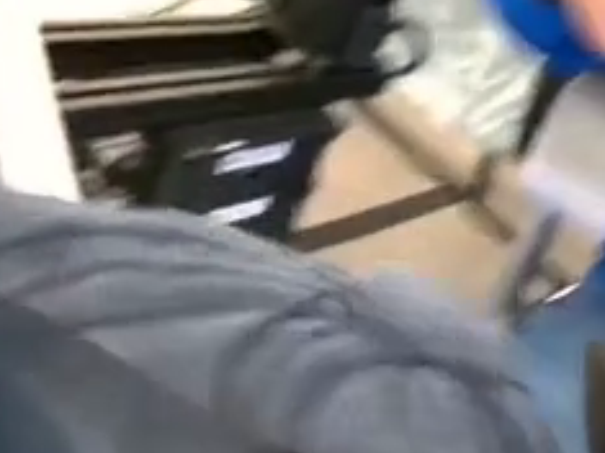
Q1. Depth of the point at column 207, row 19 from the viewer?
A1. 53.0 centimeters from the camera.

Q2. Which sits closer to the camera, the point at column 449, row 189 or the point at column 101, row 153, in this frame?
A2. Closer: the point at column 101, row 153

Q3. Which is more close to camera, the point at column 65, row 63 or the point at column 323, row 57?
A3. The nearer one is the point at column 65, row 63.

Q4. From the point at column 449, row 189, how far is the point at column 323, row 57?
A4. About 164.9 centimeters, straight-line.

